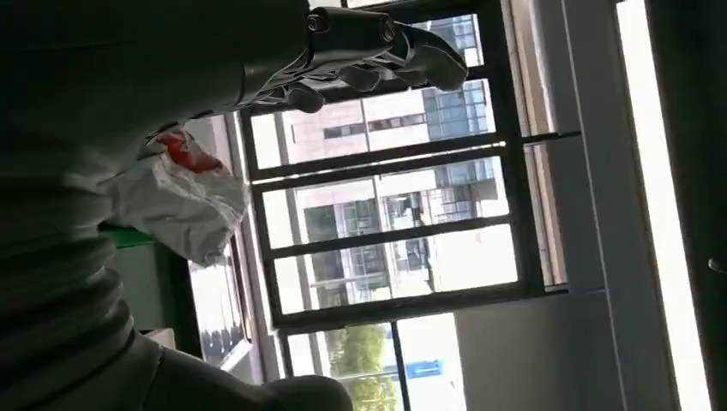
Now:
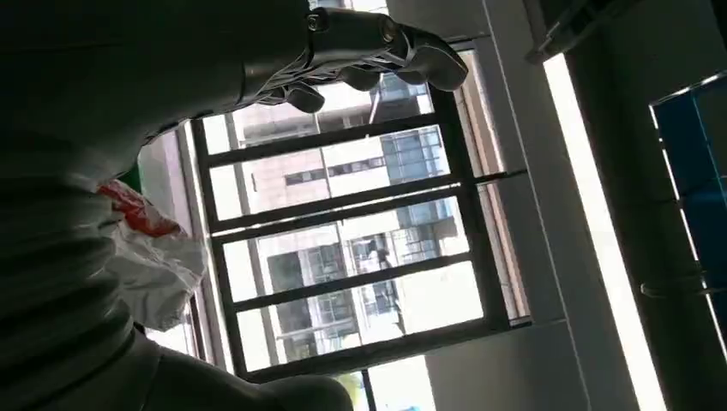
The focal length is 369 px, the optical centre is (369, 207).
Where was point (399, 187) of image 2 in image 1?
[438, 145]
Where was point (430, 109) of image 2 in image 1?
[479, 61]
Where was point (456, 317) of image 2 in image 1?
[487, 279]
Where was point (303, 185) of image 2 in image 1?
[341, 139]
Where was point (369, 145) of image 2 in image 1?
[410, 99]
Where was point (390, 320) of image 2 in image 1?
[420, 277]
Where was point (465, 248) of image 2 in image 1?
[505, 211]
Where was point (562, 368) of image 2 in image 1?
[595, 338]
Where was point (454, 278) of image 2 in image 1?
[489, 240]
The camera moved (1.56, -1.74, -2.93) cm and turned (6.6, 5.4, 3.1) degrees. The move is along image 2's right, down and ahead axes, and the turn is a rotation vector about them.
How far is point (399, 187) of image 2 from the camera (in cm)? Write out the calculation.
Same point in image 1: (438, 145)
Lens distortion: small
Corrected for the turn = (438, 145) rotated by (-6.6, -5.4, -3.1) degrees = (400, 186)
Parallax in x = 400 - 399 = 1 px, too small to triangulate
Depth ~ 279.3 cm
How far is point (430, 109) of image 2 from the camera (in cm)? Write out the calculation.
Same point in image 1: (479, 61)
Lens distortion: small
Corrected for the turn = (479, 61) rotated by (-6.6, -5.4, -3.1) degrees = (432, 106)
Parallax in y = 106 - 109 = -3 px, too small to triangulate
Depth ~ 289.1 cm
